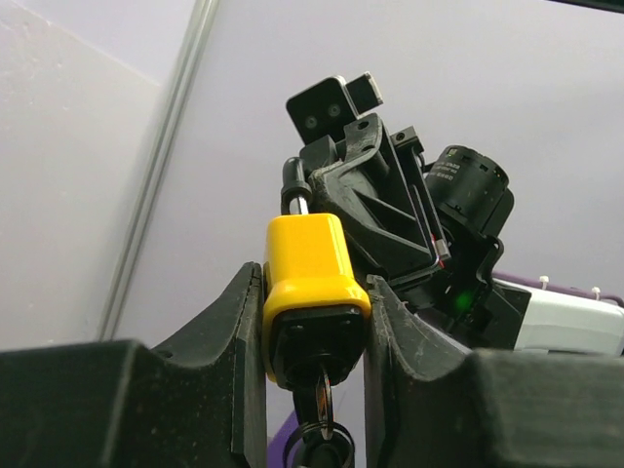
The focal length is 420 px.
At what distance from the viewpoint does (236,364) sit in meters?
0.08

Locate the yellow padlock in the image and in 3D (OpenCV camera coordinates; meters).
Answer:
[309, 263], at (-0.001, 0.008, 0.120)

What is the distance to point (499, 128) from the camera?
0.75 m

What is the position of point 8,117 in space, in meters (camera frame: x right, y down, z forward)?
(-0.439, -0.169, 0.624)

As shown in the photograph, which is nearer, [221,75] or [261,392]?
[261,392]

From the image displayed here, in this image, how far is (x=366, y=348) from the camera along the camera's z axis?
0.400ft

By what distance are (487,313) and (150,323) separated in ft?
2.62

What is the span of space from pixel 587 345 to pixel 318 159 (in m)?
0.35

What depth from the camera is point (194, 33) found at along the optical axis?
0.91 meters

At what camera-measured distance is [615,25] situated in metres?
0.70

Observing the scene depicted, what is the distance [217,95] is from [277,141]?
6.86 inches

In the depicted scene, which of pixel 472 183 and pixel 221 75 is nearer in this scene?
pixel 472 183

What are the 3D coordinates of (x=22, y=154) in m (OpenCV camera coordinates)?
(-0.443, -0.122, 0.660)

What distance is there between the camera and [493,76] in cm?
75.3

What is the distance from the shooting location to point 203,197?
0.91m

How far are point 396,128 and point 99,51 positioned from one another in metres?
0.54

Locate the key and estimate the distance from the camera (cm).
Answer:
(323, 405), 11.1 cm

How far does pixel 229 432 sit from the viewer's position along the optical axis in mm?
79

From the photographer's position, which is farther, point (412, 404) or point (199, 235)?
point (199, 235)
